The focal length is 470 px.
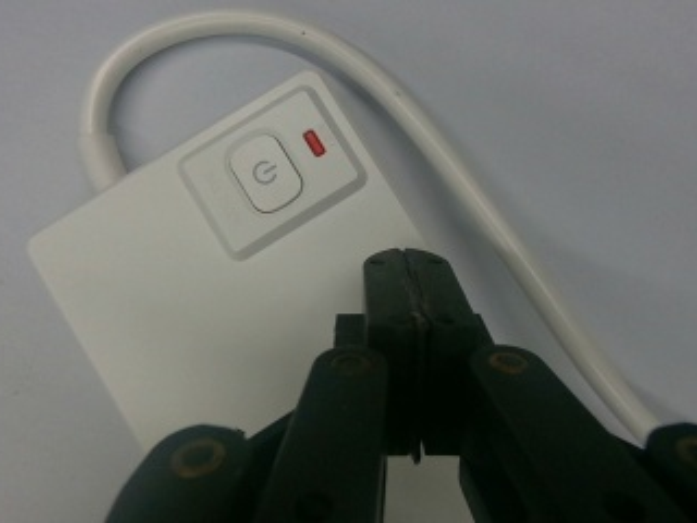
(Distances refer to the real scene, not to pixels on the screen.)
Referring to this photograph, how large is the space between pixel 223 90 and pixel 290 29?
0.026m

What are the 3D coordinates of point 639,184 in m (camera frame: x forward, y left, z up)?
(0.136, -0.085, 0.023)

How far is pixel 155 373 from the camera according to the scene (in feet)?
0.373

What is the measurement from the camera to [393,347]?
0.252ft

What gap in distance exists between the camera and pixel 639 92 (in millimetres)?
137

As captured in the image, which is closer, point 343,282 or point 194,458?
point 194,458

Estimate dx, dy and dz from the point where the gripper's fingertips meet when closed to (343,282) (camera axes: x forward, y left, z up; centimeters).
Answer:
(0.1, 1.3, 0.4)

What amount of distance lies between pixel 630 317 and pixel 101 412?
0.514ft

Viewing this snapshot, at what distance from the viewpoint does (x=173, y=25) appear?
135 mm

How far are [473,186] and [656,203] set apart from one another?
0.060m

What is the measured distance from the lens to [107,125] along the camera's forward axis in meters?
0.135

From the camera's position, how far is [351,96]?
0.139m

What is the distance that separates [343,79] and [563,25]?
67 mm

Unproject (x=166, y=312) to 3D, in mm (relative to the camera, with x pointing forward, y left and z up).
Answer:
(114, 43, -12)

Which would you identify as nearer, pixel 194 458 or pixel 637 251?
pixel 194 458

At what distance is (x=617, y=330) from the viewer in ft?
0.444

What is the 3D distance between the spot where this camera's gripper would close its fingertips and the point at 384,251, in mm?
11

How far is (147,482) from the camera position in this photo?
5.5 cm

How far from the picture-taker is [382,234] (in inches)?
4.46

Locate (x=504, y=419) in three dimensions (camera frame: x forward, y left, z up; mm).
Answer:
(61, -20, -20)

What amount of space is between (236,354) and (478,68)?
105mm

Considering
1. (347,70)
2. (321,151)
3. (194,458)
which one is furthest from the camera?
(347,70)

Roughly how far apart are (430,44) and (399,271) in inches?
3.31

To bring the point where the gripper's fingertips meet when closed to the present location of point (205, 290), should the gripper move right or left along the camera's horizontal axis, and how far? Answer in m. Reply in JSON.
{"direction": "left", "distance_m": 0.046}

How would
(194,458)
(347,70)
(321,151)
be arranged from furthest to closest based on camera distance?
1. (347,70)
2. (321,151)
3. (194,458)

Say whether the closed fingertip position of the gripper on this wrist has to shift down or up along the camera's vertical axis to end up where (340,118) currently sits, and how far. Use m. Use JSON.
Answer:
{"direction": "up", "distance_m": 0.043}

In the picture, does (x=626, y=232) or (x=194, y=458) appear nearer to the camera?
(x=194, y=458)
